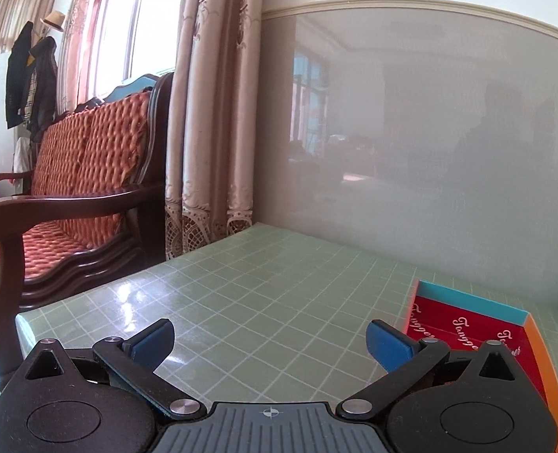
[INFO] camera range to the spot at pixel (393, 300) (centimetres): 38.2
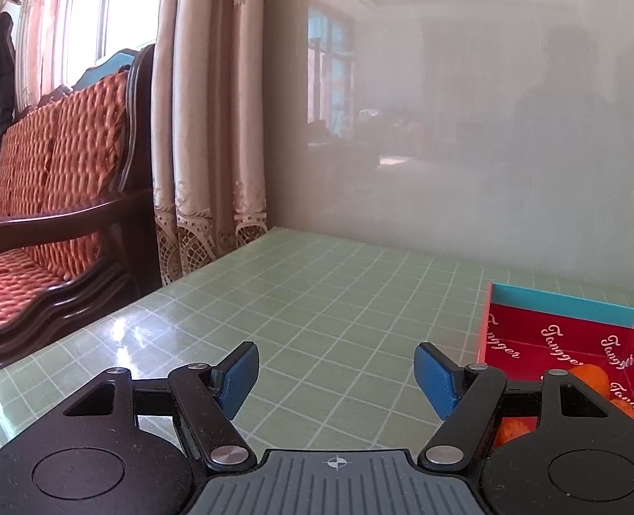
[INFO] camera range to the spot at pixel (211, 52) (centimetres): 54.3
